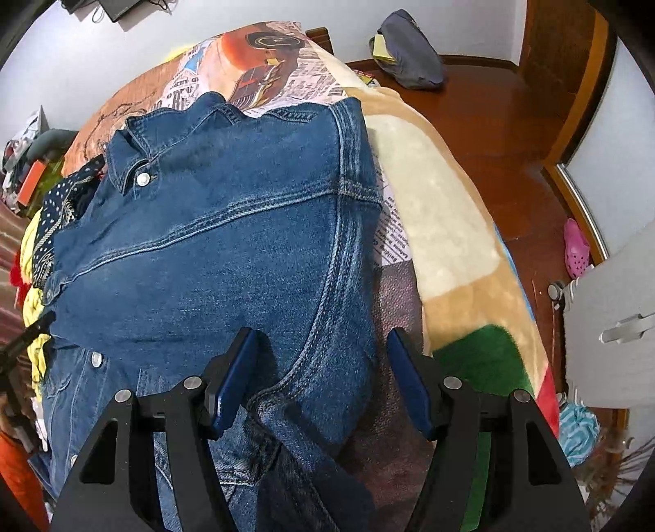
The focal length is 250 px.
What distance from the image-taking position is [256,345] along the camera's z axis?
0.109 metres

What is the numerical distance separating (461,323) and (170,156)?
0.985ft

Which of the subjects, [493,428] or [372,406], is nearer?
[493,428]

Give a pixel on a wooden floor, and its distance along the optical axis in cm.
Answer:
(491, 122), 82.7 cm

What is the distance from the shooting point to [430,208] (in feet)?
0.531

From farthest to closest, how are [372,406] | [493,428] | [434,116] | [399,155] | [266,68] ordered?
[434,116] → [266,68] → [399,155] → [372,406] → [493,428]

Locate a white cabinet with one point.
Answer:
[614,319]

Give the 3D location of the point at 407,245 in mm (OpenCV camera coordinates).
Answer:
(53, -15, 146)

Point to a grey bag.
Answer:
(408,52)

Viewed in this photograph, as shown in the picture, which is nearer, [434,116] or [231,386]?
[231,386]

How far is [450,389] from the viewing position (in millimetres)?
68

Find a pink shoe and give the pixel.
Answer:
(574, 247)

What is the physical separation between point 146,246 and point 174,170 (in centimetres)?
9.7

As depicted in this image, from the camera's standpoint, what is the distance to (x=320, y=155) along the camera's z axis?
15.2 cm

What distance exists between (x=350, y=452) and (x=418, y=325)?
0.253 ft

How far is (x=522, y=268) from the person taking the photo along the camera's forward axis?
0.602m

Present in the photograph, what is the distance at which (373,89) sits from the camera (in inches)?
10.07

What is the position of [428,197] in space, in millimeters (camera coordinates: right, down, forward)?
(79, -53, 167)

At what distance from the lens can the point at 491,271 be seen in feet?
0.504

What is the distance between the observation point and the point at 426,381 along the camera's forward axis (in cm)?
7.4

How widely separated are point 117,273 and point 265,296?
15.3cm
